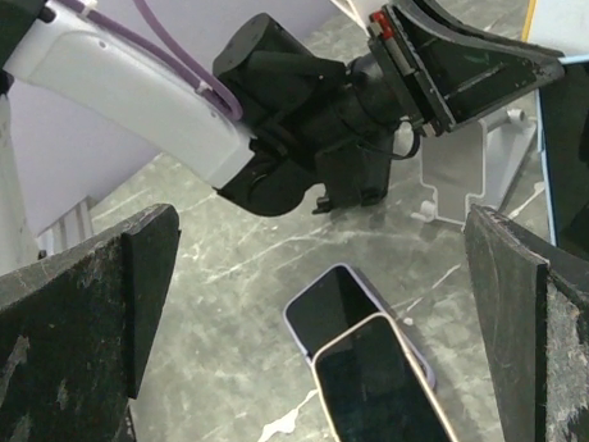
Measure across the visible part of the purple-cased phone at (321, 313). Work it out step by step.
Actual size ≈ 8.1 cm
Endpoints: (291, 331), (371, 285)
Size in pixels = √((371 − 291)² + (331 − 285)²) = 92 px
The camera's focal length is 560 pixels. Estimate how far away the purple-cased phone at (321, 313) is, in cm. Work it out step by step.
Depth = focal length × actual size / size in pixels = 560 × 8.1 / 92 = 49.3 cm
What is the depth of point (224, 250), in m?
0.616
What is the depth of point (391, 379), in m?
0.398
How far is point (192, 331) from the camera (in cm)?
55.4
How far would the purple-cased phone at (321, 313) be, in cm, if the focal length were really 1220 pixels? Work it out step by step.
Depth = focal length × actual size / size in pixels = 1220 × 8.1 / 92 = 107.4 cm
